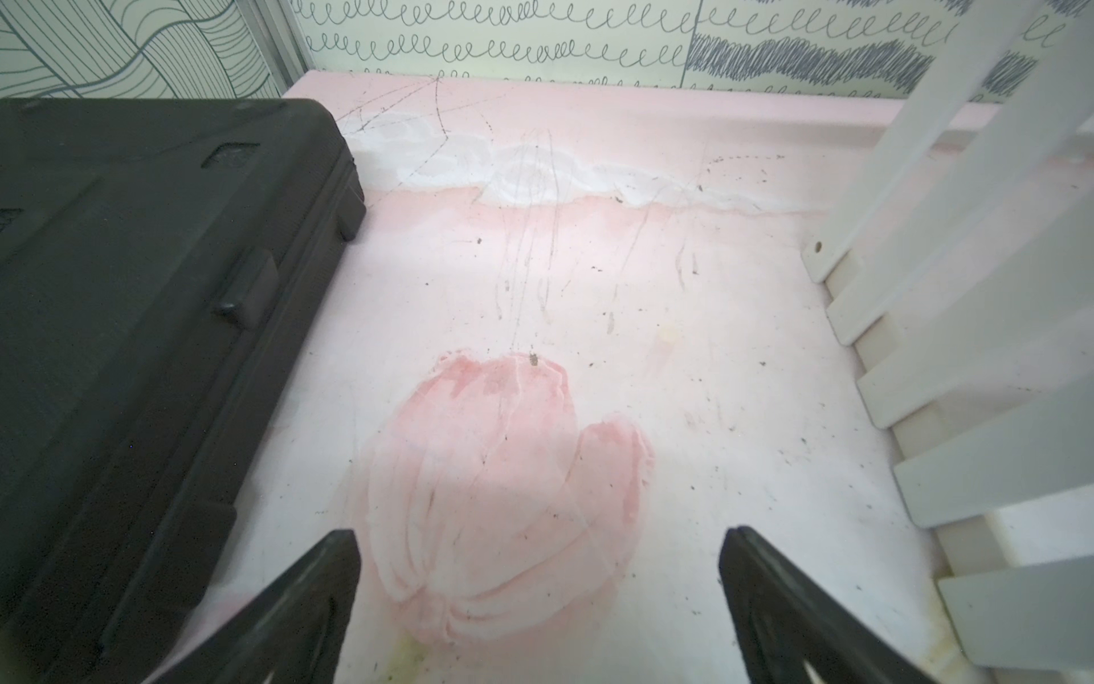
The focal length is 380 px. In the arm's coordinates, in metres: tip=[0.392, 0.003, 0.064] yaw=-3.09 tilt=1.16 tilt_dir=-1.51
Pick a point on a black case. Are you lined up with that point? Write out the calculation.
Black case: at (180, 215)
Where the gripper would land, going straight down: (544, 585)
Gap right in the picture ≈ -0.136 m
Gap up in the picture ≈ 0.103 m
Picture right, in the arm's axes = (cos(yaw), sin(yaw)) = (cos(-3.09), sin(-3.09)) = (-0.999, -0.052)
Picture up, in the arm's axes = (-sin(yaw), cos(yaw)) = (0.052, -0.999)
Move = gap right × picture right + gap up × picture up = -0.136 × (-0.999, -0.052) + 0.103 × (0.052, -0.999) = (0.141, -0.096) m
Target = tip + move = (0.392, 0.003) + (0.141, -0.096) = (0.533, -0.093) m
Distance to move = √(0.141² + (-0.096)²) = 0.171 m
Lined up (within 0.02 m)? 0.171 ≥ 0.02, so no
